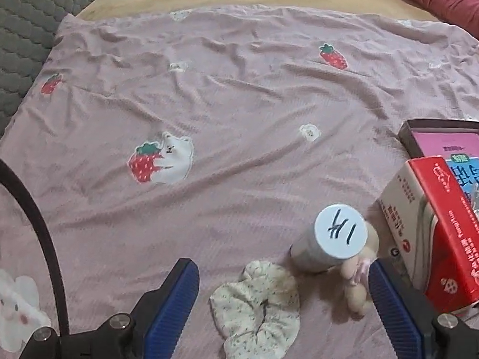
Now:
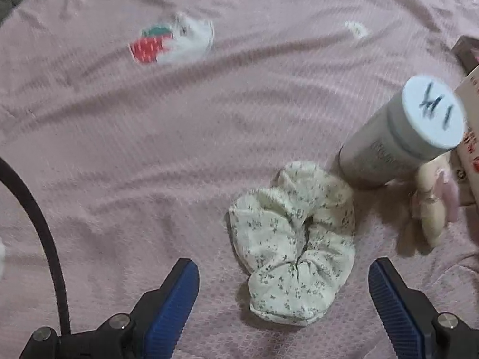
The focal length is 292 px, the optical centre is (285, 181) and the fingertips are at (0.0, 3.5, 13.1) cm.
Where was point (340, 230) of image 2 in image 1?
[287, 308]
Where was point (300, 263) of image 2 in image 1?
[259, 331]
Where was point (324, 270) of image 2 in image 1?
[277, 335]
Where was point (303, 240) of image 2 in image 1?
[262, 315]
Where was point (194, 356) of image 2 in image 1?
out of view
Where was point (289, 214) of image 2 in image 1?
[249, 300]
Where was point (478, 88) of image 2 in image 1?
[402, 184]
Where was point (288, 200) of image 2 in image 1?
[248, 291]
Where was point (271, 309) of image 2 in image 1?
out of view
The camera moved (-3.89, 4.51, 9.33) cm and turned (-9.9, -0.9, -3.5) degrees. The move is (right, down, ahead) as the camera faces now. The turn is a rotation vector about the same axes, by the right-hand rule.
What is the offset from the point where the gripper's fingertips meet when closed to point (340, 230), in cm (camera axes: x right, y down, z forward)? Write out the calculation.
In image 1: (287, 308)
Lens distortion: small
Without the rotation = (287, 308) rotated by (9.9, 0.9, 3.5) degrees = (286, 252)
Shift in x = 286 − 340 = -54 px
Pixels from centre = 286 − 285 = 1 px
Depth = (focal length × move right − pixels from centre × move ahead) ÷ shift = (292 × (-3.89) − 1 × 9.33) ÷ (-54) = (-1135.88 − 9.33) ÷ (-54) = -1145.21 ÷ (-54) = 21.2 cm
Right of the camera = (x − centre x) × depth ÷ focal length = (340 − 285) × 21.2 ÷ 292 = 4.0 cm
Down from the camera = (y − centre y) × depth ÷ focal length = (230 − 181) × 21.2 ÷ 292 = 3.6 cm
From the fingertips = (right, down, depth) − fingertips = (4.0, 3.6, 21.2) − (0.0, 3.5, 13.1) = (4.0, 0.1, 8.1) cm
If I closed now, would that point be between the fingertips? no
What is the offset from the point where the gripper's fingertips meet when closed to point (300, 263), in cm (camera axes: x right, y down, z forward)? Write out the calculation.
In image 1: (259, 331)
Lens distortion: too large to triangulate
Depth ≈ 18.7 cm
Right of the camera ≈ 0.9 cm
Down from the camera ≈ 5.4 cm
From the fingertips = (right, down, depth) − fingertips = (0.9, 5.4, 18.7) − (0.0, 3.5, 13.1) = (0.9, 1.9, 5.6) cm
If I closed now, would that point be between the fingertips? no
